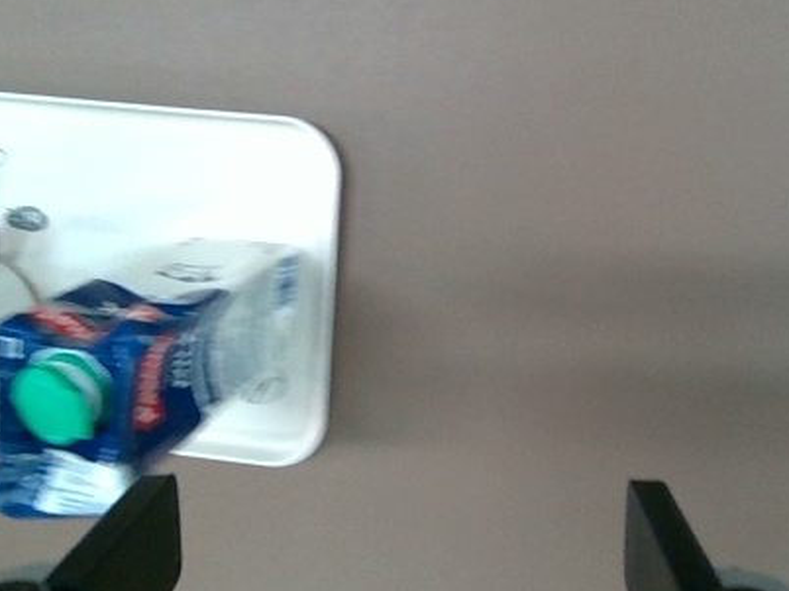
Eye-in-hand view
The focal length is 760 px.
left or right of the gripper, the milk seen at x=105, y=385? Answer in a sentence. To reach the milk seen at x=105, y=385, the hand has to go left.
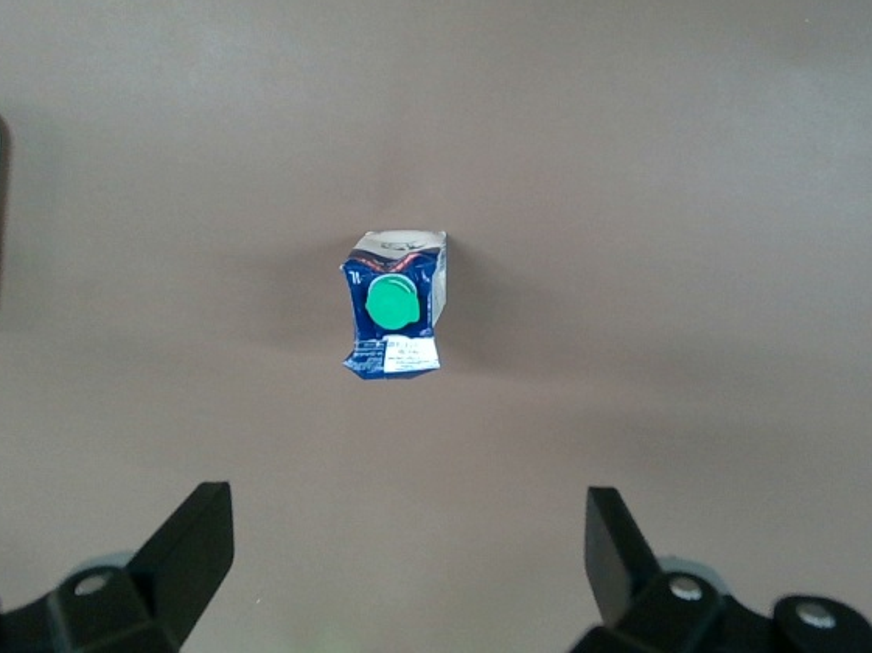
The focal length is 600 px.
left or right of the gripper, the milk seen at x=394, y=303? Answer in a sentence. To reach the milk seen at x=394, y=303, the hand has to go left.
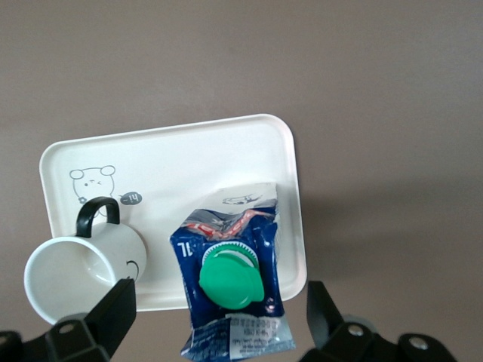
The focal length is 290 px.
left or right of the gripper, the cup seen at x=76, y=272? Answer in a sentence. To reach the cup seen at x=76, y=272, the hand has to go left.
